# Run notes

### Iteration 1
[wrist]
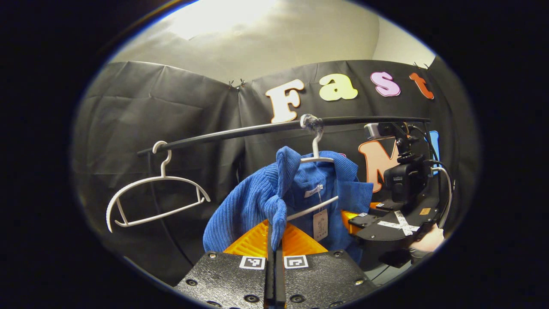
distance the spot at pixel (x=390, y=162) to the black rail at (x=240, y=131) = 65.3 centimeters
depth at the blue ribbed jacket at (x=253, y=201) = 13.7 centimeters

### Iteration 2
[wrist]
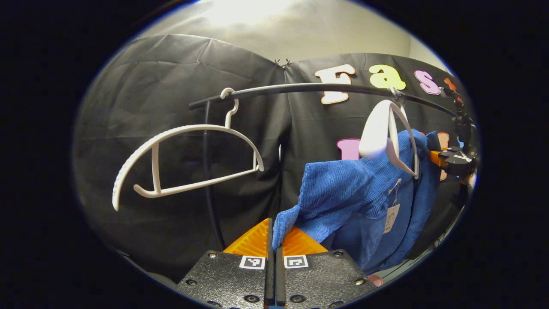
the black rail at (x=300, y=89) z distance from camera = 19.1 centimeters
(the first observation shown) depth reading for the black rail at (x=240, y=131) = 22.5 centimeters
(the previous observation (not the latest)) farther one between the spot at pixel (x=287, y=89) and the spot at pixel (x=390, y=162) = the spot at pixel (x=287, y=89)
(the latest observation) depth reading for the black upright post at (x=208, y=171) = 23.0 centimeters
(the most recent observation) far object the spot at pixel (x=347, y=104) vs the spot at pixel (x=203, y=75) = the spot at pixel (x=347, y=104)
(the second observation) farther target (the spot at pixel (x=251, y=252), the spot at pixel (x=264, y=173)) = the spot at pixel (x=264, y=173)
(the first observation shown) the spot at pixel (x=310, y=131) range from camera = 23.0 centimeters
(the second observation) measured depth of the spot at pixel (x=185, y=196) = 39.3 centimeters
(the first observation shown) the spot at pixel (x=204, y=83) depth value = 71.2 centimeters
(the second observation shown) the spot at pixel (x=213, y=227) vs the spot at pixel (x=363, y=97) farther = the spot at pixel (x=363, y=97)
